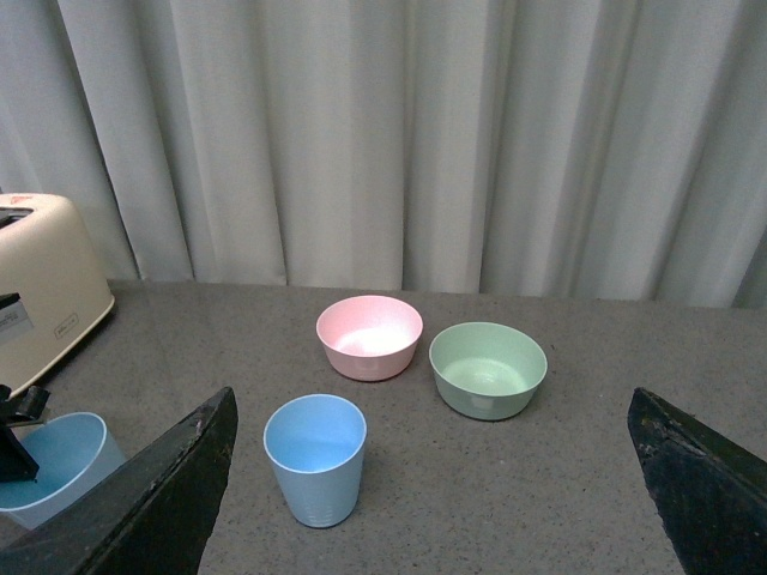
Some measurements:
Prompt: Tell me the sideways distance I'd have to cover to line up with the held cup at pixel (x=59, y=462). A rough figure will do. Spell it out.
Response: ten inches left

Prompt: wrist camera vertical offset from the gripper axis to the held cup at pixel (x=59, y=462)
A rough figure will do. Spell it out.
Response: nine inches down

